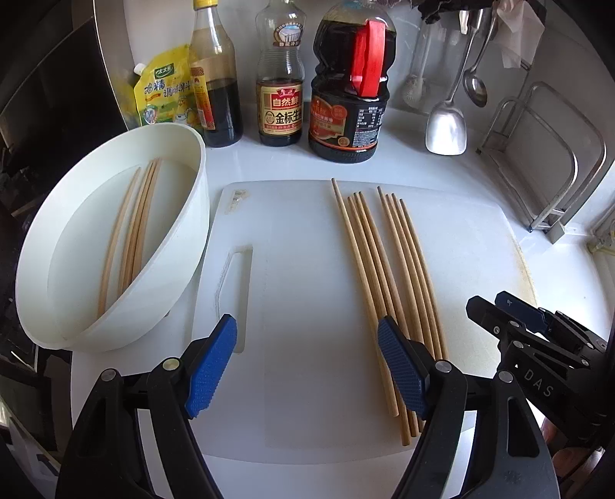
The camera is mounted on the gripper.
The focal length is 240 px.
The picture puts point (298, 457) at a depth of 12.4 centimetres.
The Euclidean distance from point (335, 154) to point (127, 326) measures 29.6 centimetres.
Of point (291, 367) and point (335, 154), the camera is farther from point (335, 154).
